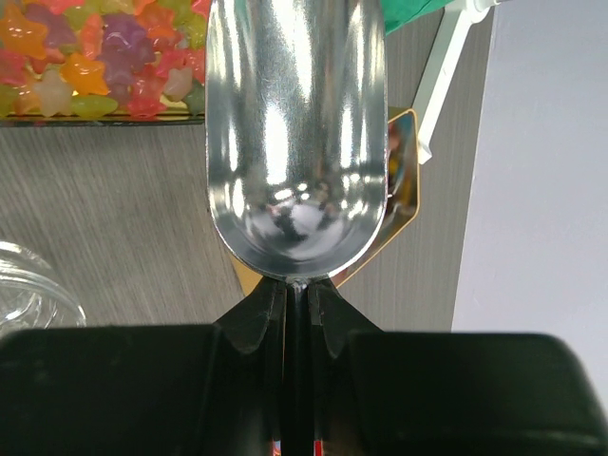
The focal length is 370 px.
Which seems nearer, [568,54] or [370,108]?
[370,108]

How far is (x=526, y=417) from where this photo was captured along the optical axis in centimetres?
2.9

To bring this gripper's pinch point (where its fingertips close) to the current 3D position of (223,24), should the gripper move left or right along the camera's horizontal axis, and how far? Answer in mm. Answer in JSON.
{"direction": "left", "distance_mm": 20}

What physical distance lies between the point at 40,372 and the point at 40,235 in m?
0.207

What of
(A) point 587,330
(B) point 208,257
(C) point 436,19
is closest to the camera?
(B) point 208,257

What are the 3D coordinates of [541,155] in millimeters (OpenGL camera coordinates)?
(316, 97, -492)

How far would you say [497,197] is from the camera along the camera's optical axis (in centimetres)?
55.6

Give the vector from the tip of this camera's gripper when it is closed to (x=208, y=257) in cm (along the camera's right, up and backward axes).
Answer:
(-7.0, -0.5, -13.0)

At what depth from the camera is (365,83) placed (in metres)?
0.110

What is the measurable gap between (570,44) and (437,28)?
170 millimetres

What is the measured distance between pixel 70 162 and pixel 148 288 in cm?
9.5

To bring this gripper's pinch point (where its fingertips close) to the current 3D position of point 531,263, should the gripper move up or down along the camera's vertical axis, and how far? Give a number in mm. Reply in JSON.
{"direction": "down", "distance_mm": 36}

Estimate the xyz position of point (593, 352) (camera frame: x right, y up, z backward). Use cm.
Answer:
(41.8, -18.2, -53.5)

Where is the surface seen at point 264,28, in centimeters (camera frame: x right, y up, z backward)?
(-1.1, 5.5, -10.3)

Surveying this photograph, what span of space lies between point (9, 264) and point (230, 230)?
0.506ft

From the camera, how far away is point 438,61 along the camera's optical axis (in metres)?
0.391

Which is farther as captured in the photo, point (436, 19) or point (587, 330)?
point (587, 330)

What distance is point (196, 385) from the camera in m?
0.037

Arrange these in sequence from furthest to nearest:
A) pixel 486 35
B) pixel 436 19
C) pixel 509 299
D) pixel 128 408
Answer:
pixel 509 299, pixel 486 35, pixel 436 19, pixel 128 408

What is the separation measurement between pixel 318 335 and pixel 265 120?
6.4 centimetres

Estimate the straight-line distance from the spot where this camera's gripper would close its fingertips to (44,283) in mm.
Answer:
115

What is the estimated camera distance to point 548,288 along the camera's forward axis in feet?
1.797

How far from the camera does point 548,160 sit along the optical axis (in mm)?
488

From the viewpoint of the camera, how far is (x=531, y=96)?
18.76 inches

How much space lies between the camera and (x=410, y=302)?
1.799 feet

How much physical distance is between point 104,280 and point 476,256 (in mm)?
566

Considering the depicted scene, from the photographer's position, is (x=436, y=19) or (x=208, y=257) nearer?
(x=208, y=257)
